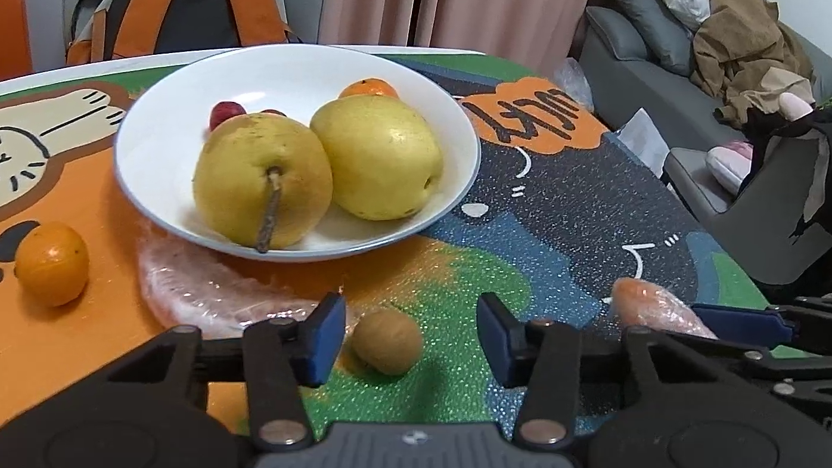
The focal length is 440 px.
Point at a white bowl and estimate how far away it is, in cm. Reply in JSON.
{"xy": [167, 132], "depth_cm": 23.8}
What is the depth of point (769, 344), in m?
0.151
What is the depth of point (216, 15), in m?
0.557
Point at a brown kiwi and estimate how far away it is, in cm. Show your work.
Pixel: (388, 342)
Opposite edges: (357, 322), (420, 360)
Apparent span = sqrt((420 - 357)^2 + (360 - 322)^2) = 74 px
Real span ≈ 3.0 cm
Distance = focal length * real span / apparent span = 440 * 3.0 / 74 = 17.8 cm
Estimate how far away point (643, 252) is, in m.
0.265
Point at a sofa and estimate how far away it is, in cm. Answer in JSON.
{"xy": [645, 37], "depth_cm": 169.8}
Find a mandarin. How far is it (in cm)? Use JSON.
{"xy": [51, 265], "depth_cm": 14.8}
